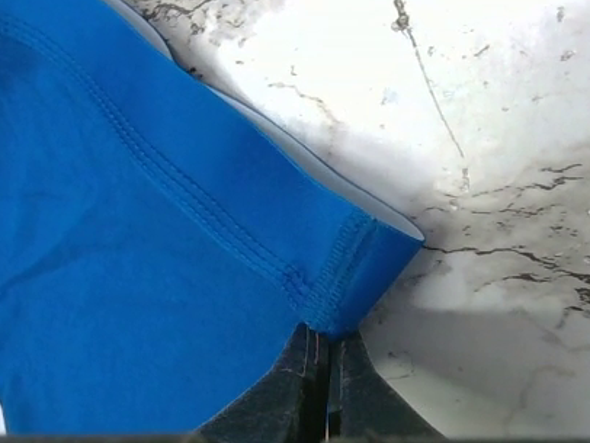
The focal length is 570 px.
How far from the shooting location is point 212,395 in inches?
7.07

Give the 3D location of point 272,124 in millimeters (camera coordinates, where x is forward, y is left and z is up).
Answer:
(149, 5, 25)

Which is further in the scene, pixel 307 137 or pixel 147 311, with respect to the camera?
pixel 147 311

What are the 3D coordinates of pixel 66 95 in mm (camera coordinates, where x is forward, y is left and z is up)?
(177, 66, 37)

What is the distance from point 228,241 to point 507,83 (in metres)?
0.079

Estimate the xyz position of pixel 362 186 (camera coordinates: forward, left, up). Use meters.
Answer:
(0.140, -0.017, 0.008)

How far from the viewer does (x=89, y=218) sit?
19.0cm

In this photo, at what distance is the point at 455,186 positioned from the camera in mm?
126

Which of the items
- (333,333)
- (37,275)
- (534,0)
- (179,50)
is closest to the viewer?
(534,0)

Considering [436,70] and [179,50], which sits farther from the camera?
[179,50]

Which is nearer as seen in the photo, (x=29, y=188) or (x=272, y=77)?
(x=272, y=77)

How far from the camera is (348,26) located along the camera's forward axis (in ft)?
0.434

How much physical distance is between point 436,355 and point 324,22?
8.5 cm

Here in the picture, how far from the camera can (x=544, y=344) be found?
123mm

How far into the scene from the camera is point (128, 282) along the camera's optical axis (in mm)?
188

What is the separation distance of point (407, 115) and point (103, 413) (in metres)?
0.159

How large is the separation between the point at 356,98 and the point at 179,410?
11.9cm

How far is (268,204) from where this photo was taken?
0.480 ft

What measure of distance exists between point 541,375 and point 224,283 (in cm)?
8.9

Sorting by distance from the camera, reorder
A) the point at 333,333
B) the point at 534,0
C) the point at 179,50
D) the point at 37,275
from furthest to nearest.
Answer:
the point at 37,275, the point at 179,50, the point at 333,333, the point at 534,0

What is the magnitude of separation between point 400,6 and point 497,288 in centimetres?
6.6

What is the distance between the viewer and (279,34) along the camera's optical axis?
5.64 inches

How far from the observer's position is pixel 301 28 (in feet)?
0.458
